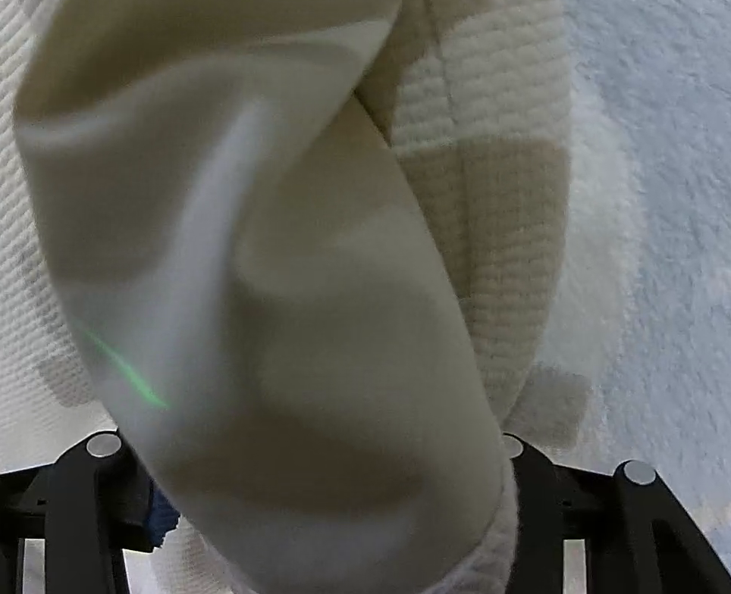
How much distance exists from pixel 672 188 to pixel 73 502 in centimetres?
11.5

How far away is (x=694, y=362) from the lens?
7.8cm

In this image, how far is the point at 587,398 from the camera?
3.51 inches

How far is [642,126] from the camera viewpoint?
0.214 feet

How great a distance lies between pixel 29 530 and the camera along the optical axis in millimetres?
62

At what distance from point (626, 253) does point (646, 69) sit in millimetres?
32

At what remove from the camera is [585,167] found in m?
0.071

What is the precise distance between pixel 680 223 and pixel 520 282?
33mm

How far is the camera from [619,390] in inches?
3.32

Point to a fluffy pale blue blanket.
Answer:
[720,203]

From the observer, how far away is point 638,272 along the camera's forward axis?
0.075 meters

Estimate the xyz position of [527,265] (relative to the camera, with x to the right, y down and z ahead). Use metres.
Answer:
(0.028, -0.005, 0.078)

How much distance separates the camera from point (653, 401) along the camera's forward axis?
3.28 inches

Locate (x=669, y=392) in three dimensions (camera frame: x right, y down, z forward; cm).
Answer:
(6.4, 2.1, 8.2)
